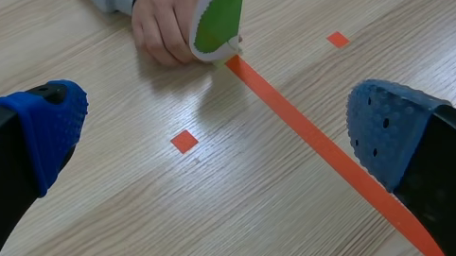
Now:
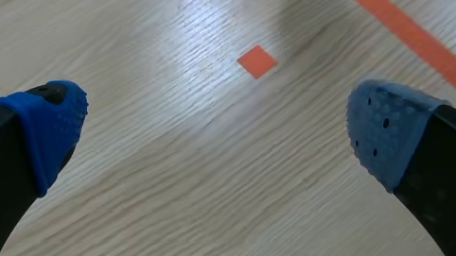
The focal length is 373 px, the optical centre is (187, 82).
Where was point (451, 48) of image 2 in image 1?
[322, 128]
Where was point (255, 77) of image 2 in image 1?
[182, 153]
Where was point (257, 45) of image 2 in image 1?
[185, 130]
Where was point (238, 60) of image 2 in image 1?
[171, 141]
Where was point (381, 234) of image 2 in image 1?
out of view
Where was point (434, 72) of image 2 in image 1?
[308, 146]
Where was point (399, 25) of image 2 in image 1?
[286, 113]
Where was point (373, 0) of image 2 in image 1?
[269, 95]
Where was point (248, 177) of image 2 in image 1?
[172, 224]
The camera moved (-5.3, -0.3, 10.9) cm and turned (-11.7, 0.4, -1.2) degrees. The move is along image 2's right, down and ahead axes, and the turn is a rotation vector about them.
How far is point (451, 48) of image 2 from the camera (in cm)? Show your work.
Same point in image 1: (322, 128)
Lens distortion: small
With the camera's turn undone = (322, 128) rotated by (11.7, -0.4, 1.2) degrees = (318, 54)
Parallax in x = 318 - 451 = -133 px
Pixels from centre = 318 - 187 = 131 px
Depth = (focal length × move right - pixels from centre × move ahead) / parallax = (373 × (-5.3) - 131 × 10.9) / (-133) = (-1976.9 - 1427.9) / (-133) = -3404.8 / (-133) = 25.6 cm
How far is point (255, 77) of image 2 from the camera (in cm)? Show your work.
Same point in image 1: (182, 153)
Lens distortion: small
With the camera's turn undone = (182, 153) rotated by (11.7, -0.4, 1.2) degrees = (179, 76)
Parallax in x = 179 - 255 = -76 px
Pixels from centre = 179 - 187 = -8 px
Depth = (focal length × move right - pixels from centre × move ahead) / parallax = (373 × (-5.3) - (-8) × 10.9) / (-76) = (-1976.9 - (-87.2)) / (-76) = -1889.7 / (-76) = 24.9 cm
